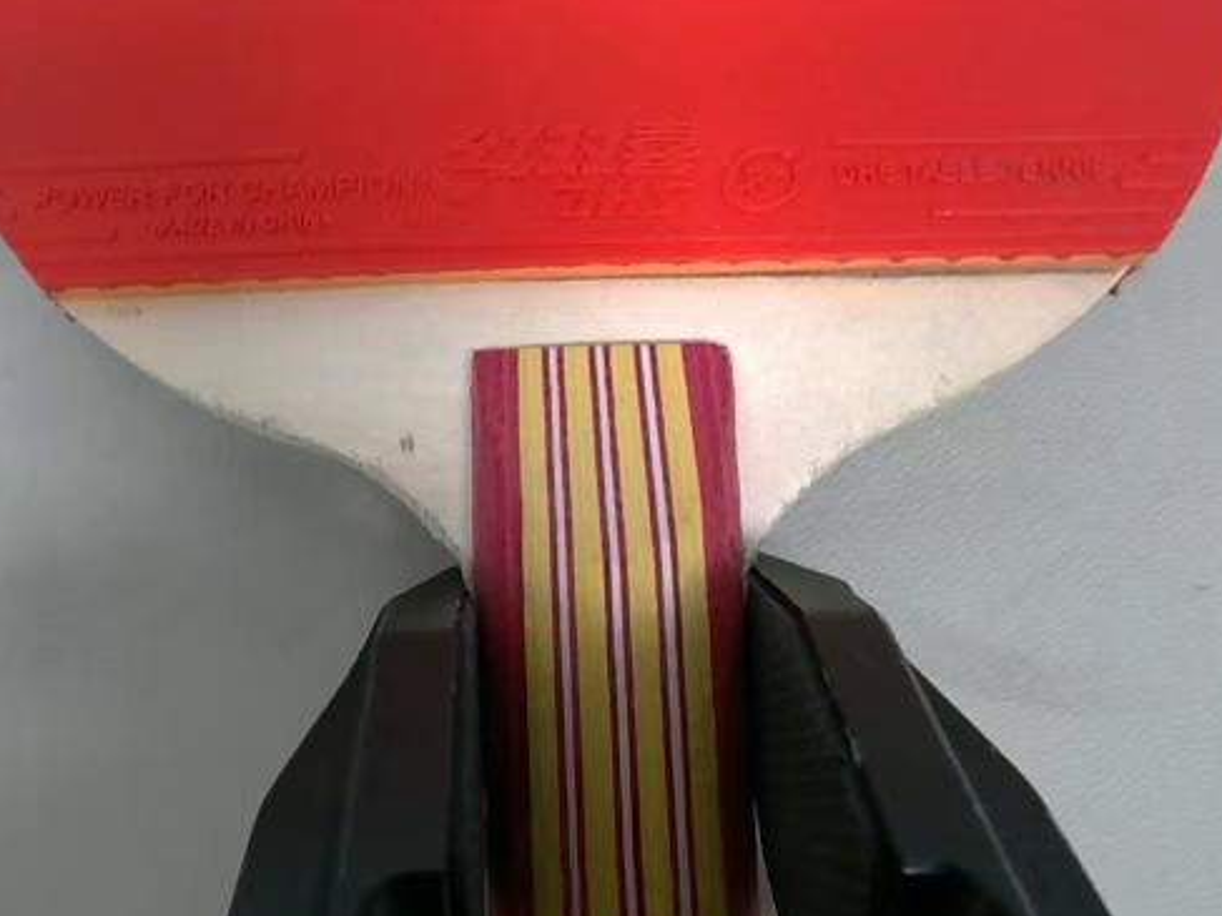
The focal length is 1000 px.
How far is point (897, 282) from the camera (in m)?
0.093
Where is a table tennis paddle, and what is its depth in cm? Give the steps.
Pixel: (322, 154)
Edge pixels: (16, 253), (1150, 253)
Size in pixels = 1150 - 16 = 1134 px
Real size ≈ 10.8 cm
Distance = focal length * real size / size in pixels = 1000 * 10.8 / 1134 = 9.5 cm
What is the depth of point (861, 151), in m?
0.092
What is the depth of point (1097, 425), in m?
0.126
